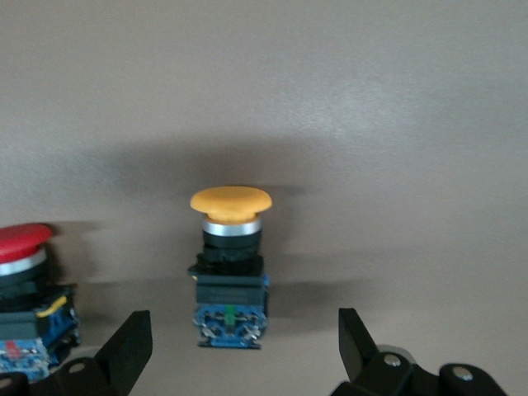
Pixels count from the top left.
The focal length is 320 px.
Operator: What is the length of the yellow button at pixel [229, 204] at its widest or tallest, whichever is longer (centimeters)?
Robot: About 3.9 cm, I think.
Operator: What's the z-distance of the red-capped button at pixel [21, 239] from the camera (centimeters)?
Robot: Close to 16.3 cm.
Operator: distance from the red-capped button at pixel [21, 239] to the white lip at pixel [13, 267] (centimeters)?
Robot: roughly 1.4 cm
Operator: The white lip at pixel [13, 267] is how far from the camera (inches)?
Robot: Around 6.3 in.
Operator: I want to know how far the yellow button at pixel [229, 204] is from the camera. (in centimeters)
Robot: I'd estimate 15.2 cm.
